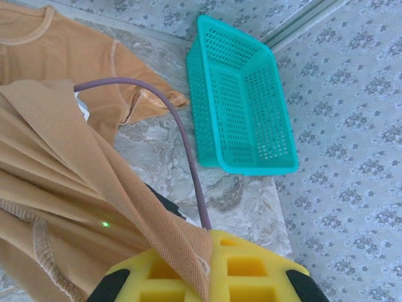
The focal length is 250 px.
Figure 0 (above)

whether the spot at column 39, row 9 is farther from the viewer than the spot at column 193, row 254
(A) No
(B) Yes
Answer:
B
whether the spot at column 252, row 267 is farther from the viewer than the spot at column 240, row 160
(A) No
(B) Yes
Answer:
A
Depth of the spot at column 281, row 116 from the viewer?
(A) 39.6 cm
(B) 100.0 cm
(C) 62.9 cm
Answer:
C
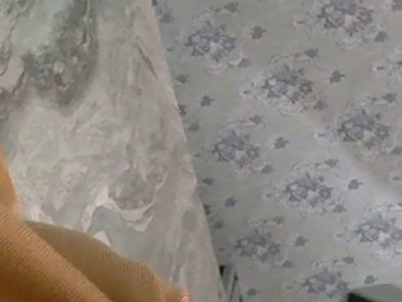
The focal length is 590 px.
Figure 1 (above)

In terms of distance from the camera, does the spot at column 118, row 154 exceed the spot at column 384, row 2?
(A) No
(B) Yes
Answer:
A
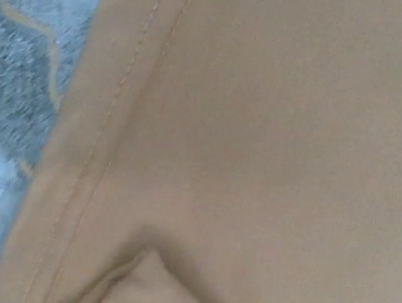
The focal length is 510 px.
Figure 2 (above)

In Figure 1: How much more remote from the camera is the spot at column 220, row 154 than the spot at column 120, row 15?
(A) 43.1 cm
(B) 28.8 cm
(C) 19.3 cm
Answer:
C
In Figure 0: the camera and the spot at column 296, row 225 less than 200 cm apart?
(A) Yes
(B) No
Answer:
A
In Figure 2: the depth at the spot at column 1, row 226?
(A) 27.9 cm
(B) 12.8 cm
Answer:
B
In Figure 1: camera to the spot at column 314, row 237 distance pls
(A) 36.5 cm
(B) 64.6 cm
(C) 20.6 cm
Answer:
B
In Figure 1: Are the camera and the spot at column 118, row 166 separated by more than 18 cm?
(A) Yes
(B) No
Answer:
A
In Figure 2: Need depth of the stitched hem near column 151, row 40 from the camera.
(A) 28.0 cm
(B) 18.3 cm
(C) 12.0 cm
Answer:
C
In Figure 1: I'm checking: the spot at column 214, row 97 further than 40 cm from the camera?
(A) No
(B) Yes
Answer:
B
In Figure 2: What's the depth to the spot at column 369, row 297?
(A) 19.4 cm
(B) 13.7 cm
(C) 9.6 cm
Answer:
B
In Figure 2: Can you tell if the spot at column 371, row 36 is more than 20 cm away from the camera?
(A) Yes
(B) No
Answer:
B
